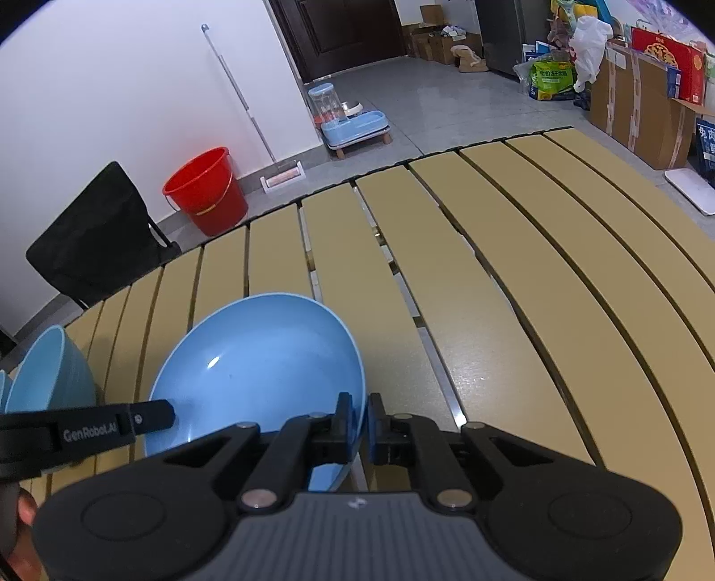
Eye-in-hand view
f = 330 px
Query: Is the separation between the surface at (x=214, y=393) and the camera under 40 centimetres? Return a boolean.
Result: True
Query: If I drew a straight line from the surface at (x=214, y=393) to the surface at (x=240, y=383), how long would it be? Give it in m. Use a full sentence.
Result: A straight line from the surface at (x=214, y=393) to the surface at (x=240, y=383) would be 0.02 metres long.
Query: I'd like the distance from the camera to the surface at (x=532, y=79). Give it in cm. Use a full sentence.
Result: The z-distance from the camera to the surface at (x=532, y=79) is 136 centimetres.
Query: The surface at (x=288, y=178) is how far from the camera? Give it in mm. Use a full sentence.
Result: The surface at (x=288, y=178) is at a depth of 1386 millimetres.
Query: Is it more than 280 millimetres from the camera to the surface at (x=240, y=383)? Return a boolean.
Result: False
